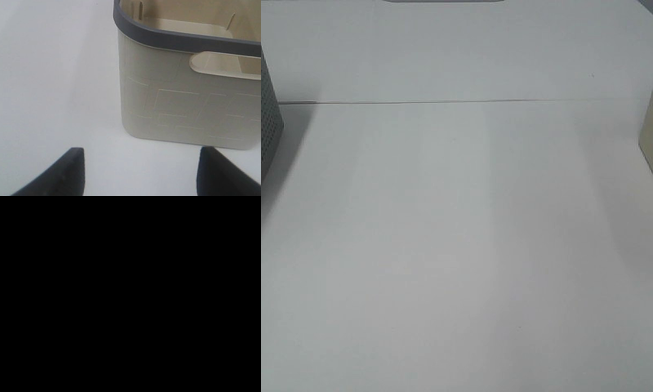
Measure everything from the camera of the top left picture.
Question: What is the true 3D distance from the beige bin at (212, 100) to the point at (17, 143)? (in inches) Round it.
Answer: Around 11 in

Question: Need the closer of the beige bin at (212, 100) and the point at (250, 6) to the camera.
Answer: The beige bin at (212, 100)

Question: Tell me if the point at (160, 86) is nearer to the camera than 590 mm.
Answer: Yes

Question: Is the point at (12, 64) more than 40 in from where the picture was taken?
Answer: No

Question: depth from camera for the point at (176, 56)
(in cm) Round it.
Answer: Around 26 cm

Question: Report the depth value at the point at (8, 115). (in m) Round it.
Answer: Around 0.42 m

